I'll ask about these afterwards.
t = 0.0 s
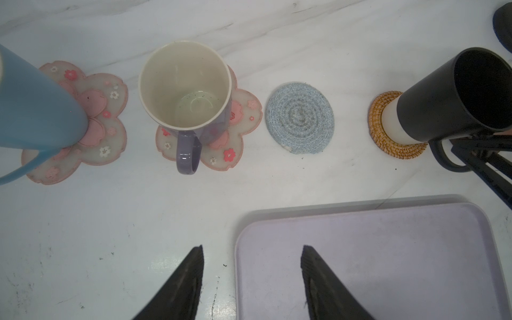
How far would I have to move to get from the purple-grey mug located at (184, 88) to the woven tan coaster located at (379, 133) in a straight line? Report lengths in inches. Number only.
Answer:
11.7
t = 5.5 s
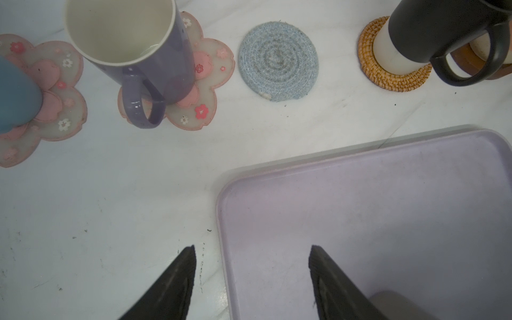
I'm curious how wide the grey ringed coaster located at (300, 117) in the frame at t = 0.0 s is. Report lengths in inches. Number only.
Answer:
4.3
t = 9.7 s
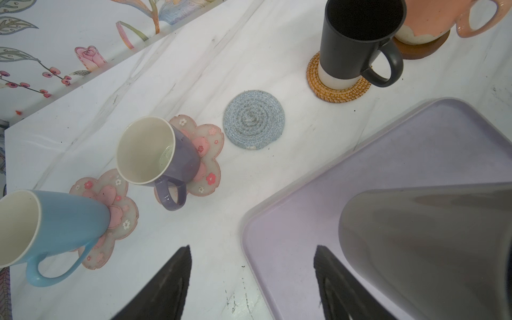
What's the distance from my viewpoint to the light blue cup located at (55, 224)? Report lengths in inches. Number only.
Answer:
8.8
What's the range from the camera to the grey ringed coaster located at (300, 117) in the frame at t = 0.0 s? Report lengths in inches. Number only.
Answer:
10.7
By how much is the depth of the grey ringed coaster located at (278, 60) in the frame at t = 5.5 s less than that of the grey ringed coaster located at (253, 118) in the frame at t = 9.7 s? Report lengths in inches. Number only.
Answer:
3.0
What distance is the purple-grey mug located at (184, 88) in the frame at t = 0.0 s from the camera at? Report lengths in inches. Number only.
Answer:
9.5
